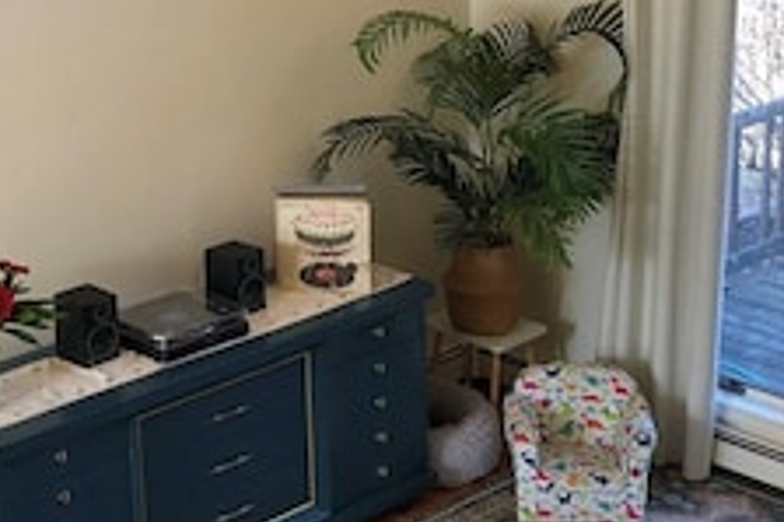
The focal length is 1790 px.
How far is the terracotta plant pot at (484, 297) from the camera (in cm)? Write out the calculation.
Opposite edges: (484, 245), (484, 337)
Real size ≈ 31.9 cm
Size in the image = 337 − 245 = 92 px
Distance = focal length × real size ÷ size in the image = 1790 × 31.9 ÷ 92 = 620.7 cm
